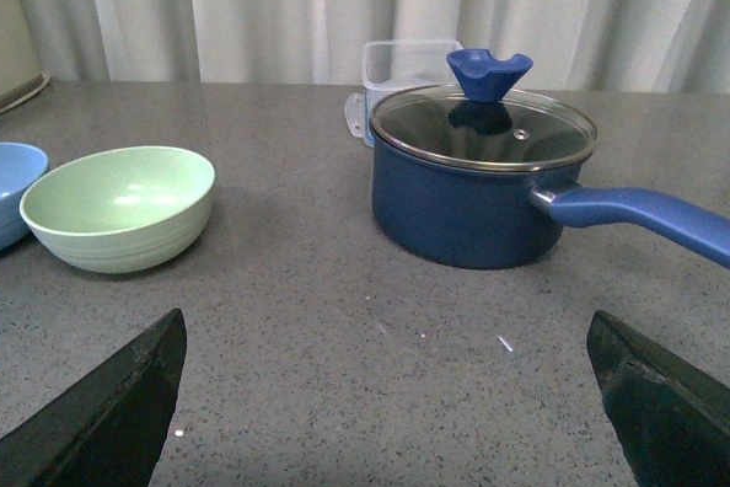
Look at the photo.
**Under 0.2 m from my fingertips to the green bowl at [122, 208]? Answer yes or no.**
no

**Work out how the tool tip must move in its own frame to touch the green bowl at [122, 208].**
0.194 m to the left, 0.137 m down, 0.288 m forward

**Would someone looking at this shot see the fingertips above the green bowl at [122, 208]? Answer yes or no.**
no

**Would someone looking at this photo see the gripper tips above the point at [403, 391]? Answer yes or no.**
yes

